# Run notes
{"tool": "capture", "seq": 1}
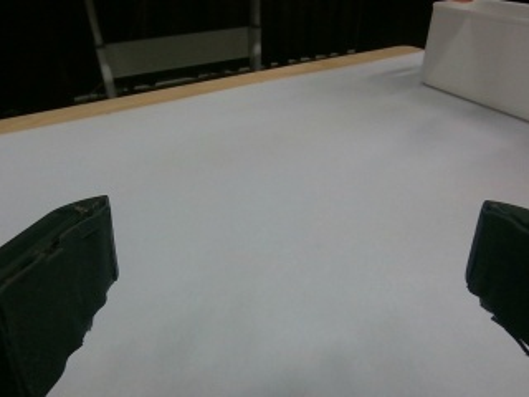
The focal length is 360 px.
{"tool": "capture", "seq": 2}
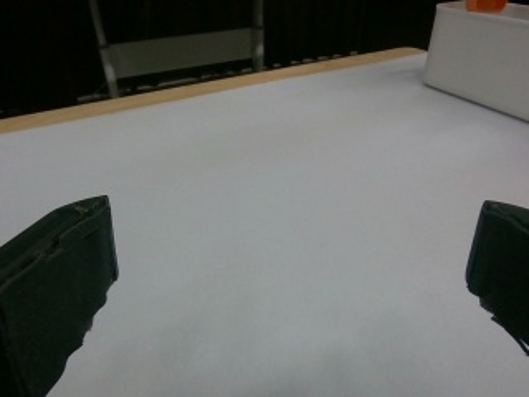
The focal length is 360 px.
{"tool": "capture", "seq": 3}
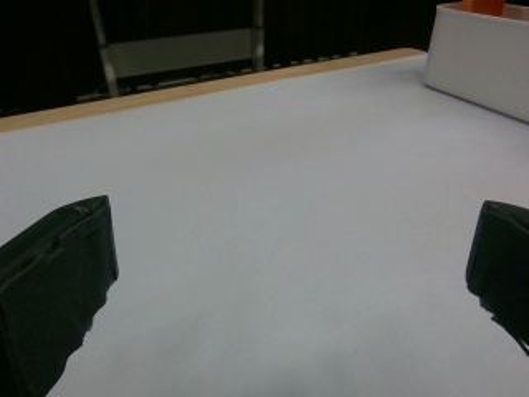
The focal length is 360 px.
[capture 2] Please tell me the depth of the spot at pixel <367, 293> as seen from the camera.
Approximately 20.6 centimetres.
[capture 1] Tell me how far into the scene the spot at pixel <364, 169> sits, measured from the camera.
31.1 centimetres from the camera.
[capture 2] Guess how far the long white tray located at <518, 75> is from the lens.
38.0 centimetres, roughly.
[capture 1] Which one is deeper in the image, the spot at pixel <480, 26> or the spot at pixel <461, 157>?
The spot at pixel <480, 26> is further away.
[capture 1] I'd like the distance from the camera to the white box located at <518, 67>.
Maybe 37.4 centimetres.
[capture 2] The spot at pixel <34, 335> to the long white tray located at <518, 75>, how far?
Close to 46.8 centimetres.
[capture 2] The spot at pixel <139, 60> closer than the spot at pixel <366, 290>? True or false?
False
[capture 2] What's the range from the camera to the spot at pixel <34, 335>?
Maybe 6.0 centimetres.
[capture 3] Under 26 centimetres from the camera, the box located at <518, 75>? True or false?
False
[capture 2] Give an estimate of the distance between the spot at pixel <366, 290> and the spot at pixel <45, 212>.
About 22.8 centimetres.
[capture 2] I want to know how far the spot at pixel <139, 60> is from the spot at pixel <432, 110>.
Best guess: 155.1 centimetres.
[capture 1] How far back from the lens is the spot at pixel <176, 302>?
Approximately 19.8 centimetres.
